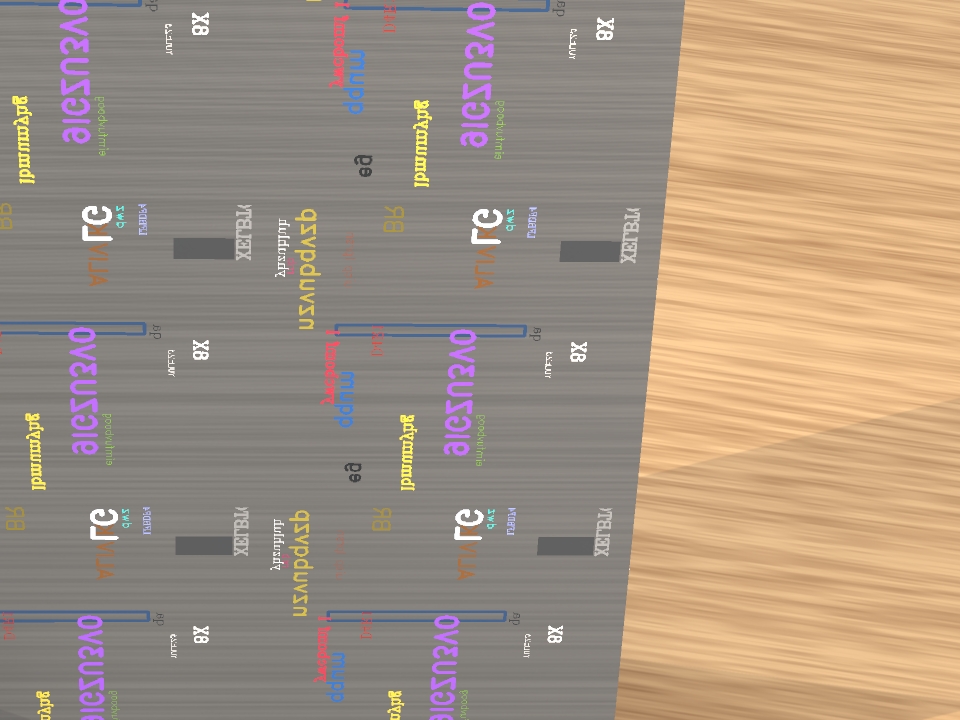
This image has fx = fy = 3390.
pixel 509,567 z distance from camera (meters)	0.863
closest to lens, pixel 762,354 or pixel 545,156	pixel 545,156
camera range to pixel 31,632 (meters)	0.867
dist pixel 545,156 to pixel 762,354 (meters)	0.299
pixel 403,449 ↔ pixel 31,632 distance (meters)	0.111
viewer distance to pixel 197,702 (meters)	0.885
